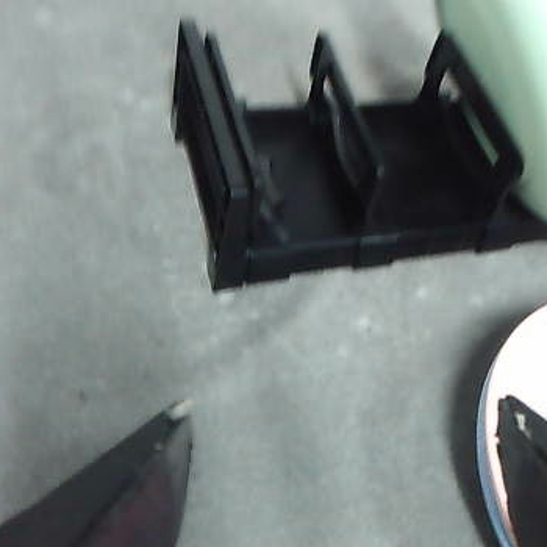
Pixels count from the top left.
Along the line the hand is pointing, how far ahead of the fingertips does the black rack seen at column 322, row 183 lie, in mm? approximately 307 millimetres
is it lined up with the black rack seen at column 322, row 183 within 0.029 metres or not no
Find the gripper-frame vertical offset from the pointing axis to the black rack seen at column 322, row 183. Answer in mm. down by 40 millimetres
